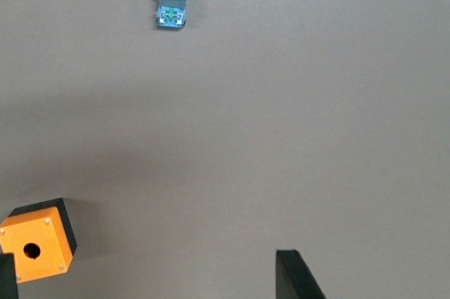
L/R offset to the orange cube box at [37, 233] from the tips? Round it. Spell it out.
left: six inches
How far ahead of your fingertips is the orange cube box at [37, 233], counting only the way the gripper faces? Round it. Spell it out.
fourteen inches
